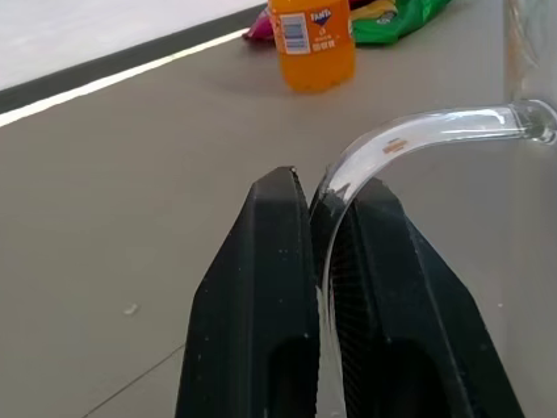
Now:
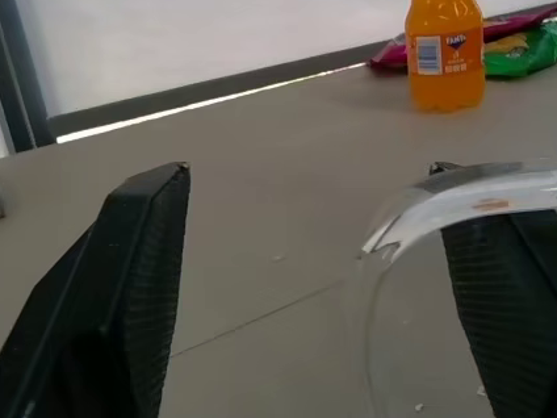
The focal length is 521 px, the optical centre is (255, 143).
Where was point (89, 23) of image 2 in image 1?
out of view
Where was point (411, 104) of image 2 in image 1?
[285, 83]
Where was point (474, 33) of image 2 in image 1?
[340, 6]
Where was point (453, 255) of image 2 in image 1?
on the gripper
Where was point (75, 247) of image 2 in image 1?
on the gripper
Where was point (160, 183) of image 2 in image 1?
on the gripper
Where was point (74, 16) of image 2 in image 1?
out of view
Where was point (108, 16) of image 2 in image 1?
out of view
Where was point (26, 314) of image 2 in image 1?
on the gripper
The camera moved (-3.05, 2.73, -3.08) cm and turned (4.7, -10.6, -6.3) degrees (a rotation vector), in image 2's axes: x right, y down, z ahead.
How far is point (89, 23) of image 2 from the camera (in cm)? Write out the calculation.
Match in image 1: out of view, so can't triangulate
Estimated depth ~ 68.1 cm
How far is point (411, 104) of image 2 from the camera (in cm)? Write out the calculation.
Match in image 1: (285, 83)
Lens distortion: small
Corrected for the turn = (285, 83) rotated by (-4.7, 10.6, 6.3) degrees = (388, 134)
Parallax in y = 134 - 104 = 30 px
Pixels from centre = 134 - 143 = -9 px
Depth = (focal length * move down - pixels from centre * move ahead) / parallax = (521 * 2.73 - (-9) * (-3.08)) / 30 = (1422.33 - 27.72) / 30 = 1394.61 / 30 = 46.5 cm
